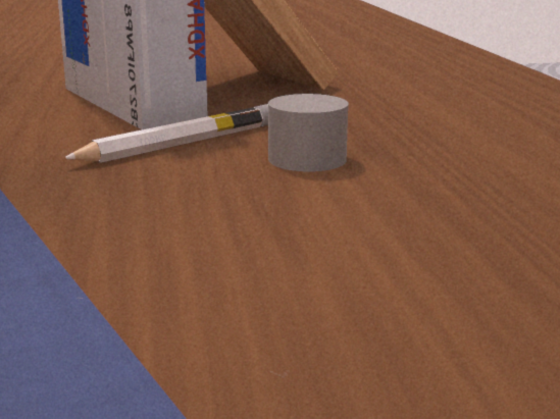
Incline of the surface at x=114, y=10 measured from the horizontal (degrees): 90 deg
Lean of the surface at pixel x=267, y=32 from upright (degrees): 41 deg
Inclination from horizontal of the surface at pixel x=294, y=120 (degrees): 90 deg
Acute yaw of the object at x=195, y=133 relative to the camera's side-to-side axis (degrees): 41 deg
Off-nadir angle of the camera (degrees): 68 deg
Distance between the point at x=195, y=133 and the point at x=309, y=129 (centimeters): 6.0 cm
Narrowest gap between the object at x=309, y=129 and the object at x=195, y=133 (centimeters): 3.0 cm
